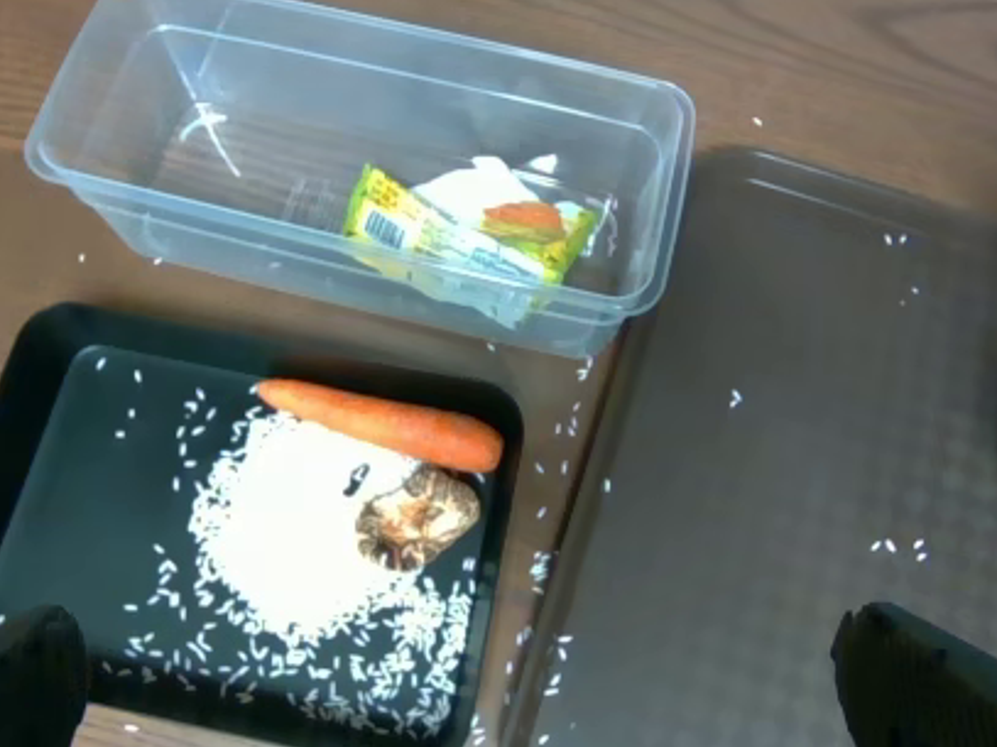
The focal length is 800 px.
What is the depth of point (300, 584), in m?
0.41
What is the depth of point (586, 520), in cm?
42.3
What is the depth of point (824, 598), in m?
0.41
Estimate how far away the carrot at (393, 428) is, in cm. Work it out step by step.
Physical size ≈ 13.0 cm
Edge pixels: (265, 400), (499, 451)
Size in the image = √((499 − 265)² + (451 − 400)²) = 239 px
Distance from the camera = focal length × physical size ÷ size in the image = 800 × 13.0 ÷ 239 = 43.5 cm
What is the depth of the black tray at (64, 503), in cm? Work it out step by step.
Physical size ≈ 19.9 cm
Edge pixels: (176, 717), (260, 339)
Size in the image = √((260 − 176)² + (717 − 339)²) = 387 px
Distance from the camera = focal length × physical size ÷ size in the image = 800 × 19.9 ÷ 387 = 41.1 cm
